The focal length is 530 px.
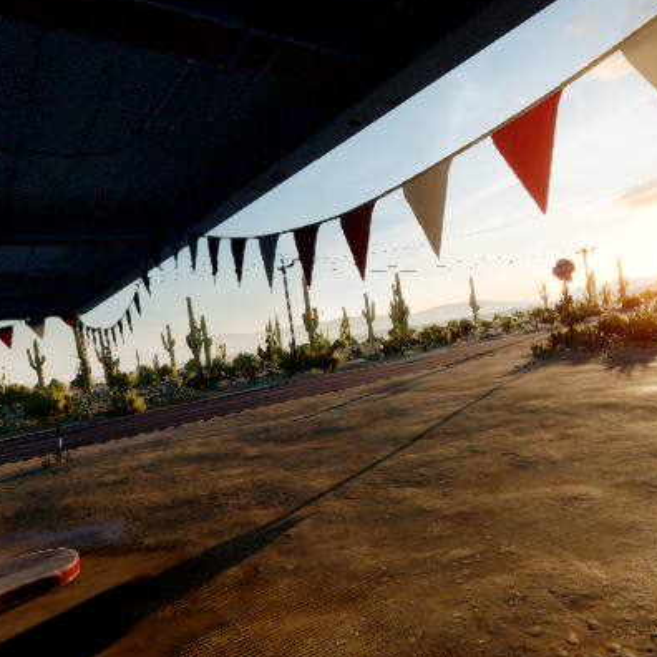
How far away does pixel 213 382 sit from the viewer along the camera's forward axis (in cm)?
3651

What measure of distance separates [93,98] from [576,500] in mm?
7448

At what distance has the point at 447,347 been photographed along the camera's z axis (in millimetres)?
43352

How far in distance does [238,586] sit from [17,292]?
5.22m

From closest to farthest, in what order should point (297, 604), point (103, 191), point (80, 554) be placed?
point (103, 191), point (297, 604), point (80, 554)

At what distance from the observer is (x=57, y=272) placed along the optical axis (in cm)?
798

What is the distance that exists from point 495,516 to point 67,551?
648 cm

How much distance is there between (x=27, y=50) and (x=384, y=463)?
9.73 metres

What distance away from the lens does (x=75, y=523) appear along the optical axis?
10.5 meters

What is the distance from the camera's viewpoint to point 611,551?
568cm

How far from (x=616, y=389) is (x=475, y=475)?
7.59 metres

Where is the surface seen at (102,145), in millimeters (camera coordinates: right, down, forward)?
(-1456, -1189, 3723)

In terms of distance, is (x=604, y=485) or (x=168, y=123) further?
(x=604, y=485)

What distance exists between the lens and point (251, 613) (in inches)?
233

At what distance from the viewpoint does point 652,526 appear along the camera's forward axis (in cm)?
605

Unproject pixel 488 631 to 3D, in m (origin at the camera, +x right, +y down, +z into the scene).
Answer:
(1.48, 2.79, 4.64)

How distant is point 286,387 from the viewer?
28.9 metres

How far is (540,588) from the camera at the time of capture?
516cm

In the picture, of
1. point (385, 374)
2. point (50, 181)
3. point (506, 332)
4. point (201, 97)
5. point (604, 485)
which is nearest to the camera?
point (201, 97)

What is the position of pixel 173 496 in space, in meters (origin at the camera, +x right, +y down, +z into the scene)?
(-3.08, 3.46, 11.10)

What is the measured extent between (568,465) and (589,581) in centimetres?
413

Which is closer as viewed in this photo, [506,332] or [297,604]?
[297,604]
